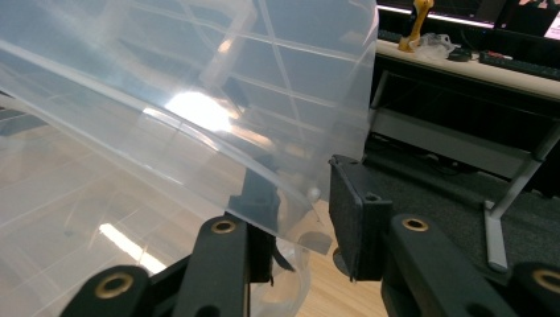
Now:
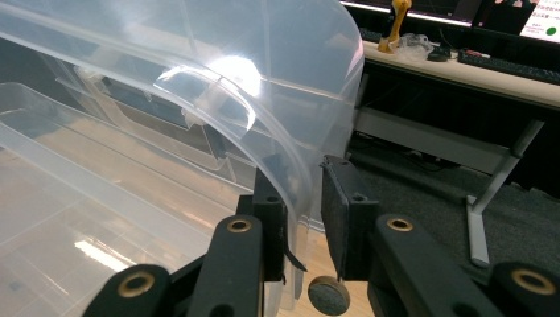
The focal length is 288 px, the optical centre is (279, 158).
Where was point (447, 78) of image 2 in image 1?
[468, 76]
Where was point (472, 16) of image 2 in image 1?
[494, 17]
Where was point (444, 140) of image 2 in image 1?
[462, 143]
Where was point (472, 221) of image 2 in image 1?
[489, 226]
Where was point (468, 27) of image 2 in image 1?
[490, 28]
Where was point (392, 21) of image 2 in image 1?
[414, 21]
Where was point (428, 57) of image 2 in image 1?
[449, 56]
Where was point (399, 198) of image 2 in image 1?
[415, 200]
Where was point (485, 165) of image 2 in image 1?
[505, 169]
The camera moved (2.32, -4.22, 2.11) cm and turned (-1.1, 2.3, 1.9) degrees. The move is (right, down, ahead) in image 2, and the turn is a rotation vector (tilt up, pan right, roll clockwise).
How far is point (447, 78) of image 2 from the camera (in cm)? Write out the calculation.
In image 1: (468, 76)
Lens distortion: small
Without the rotation = (468, 76) rotated by (1.1, -2.3, -1.9) degrees = (450, 66)
Disparity in y = 66 - 78 = -12 px
Pixels from centre = 66 - 158 = -92 px
Depth = (focal length * move down - pixels from centre * move ahead) / disparity = (288 * (-4.22) - (-92) * 2.11) / (-12) = (-1215.36 - (-194.12)) / (-12) = -1021.24 / (-12) = 85.1 cm
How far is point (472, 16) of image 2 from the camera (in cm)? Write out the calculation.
In image 1: (494, 17)
Lens distortion: small
Without the rotation = (494, 17) rotated by (1.1, -2.3, -1.9) degrees = (474, 7)
Disparity in y = 7 - 16 = -9 px, too small to triangulate
Depth: about 115.4 cm
